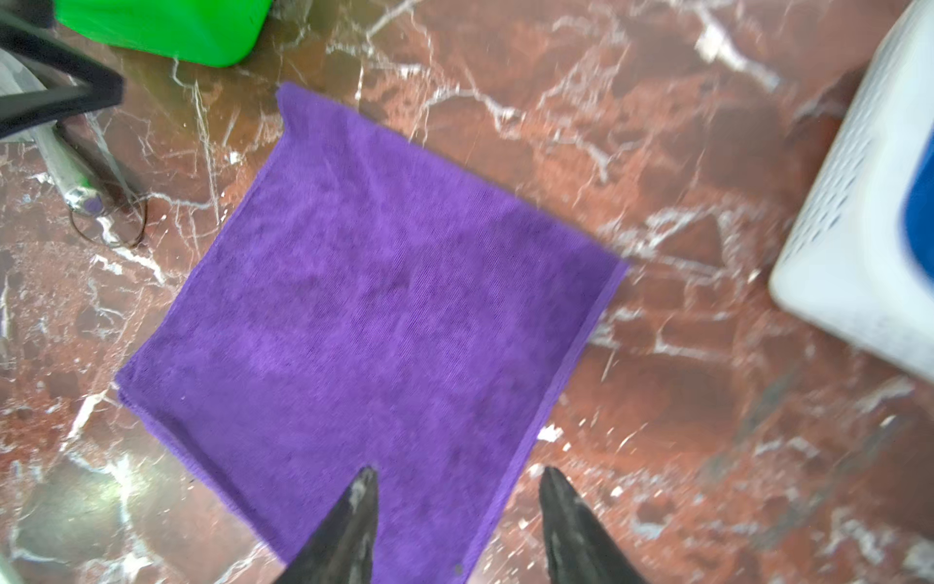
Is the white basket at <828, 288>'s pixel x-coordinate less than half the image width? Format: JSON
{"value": "no"}
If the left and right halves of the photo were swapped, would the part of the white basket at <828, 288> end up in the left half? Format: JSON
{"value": "yes"}
